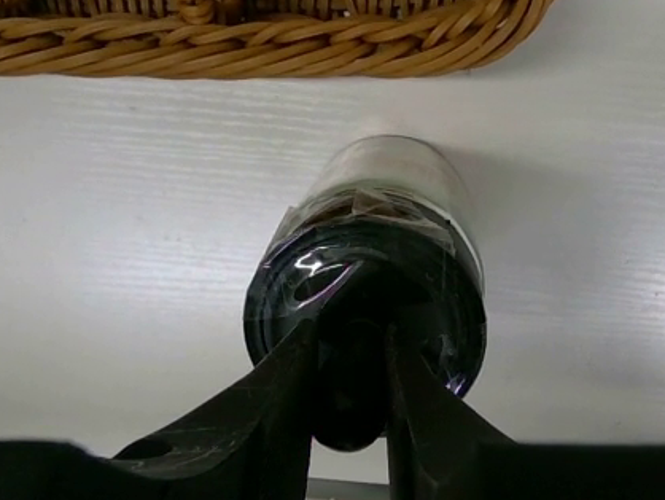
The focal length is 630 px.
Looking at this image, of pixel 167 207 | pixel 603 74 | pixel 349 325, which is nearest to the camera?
pixel 349 325

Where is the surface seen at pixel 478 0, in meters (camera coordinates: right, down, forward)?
(0.040, -0.069, 0.170)

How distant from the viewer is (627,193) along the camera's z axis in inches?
9.37

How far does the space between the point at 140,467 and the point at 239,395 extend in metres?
0.033

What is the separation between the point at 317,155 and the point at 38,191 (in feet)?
0.403

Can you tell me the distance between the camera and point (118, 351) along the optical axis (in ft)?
0.975

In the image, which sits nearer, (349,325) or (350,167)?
(349,325)

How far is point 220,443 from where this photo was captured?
80 mm

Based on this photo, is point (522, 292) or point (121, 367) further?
point (121, 367)

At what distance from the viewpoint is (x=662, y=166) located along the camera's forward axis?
233 mm

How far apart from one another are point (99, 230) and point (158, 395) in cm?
8.4

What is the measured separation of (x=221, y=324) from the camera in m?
0.284

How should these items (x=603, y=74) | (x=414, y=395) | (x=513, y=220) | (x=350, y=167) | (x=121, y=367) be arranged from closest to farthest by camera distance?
(x=414, y=395) → (x=350, y=167) → (x=603, y=74) → (x=513, y=220) → (x=121, y=367)

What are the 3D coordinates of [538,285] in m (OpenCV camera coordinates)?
(0.086, 0.015, 0.256)

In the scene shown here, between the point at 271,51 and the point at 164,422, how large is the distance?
199 mm

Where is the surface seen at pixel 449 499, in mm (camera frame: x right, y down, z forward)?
(8, 18, 44)

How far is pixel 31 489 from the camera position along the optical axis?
3.9cm

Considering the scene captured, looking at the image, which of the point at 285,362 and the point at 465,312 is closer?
the point at 285,362

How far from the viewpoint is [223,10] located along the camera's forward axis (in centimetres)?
19.4

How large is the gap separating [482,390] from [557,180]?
0.100m

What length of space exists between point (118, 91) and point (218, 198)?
0.057 m

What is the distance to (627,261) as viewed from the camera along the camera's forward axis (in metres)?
0.247

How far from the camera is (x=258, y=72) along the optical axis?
0.183 m
